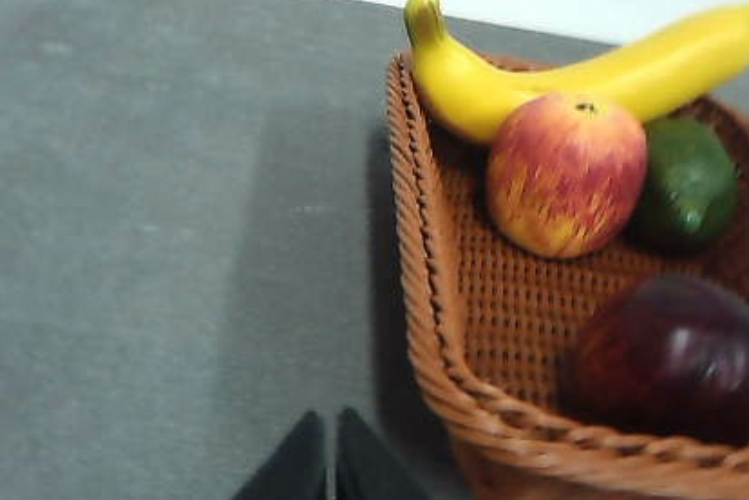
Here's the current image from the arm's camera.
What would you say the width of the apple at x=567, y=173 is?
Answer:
To fit around the apple at x=567, y=173, the fingers should spread 6.9 cm.
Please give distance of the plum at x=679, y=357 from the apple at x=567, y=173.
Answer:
The 3D distance between the plum at x=679, y=357 and the apple at x=567, y=173 comes to 11.7 cm.
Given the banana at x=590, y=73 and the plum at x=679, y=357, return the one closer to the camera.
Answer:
Between the banana at x=590, y=73 and the plum at x=679, y=357, the one closer to the camera is the plum.
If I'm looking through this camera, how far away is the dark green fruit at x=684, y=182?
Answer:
The distance between the lens and the dark green fruit at x=684, y=182 is 37.8 cm.
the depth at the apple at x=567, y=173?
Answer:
The apple at x=567, y=173 appears at a camera distance of 35.0 cm.
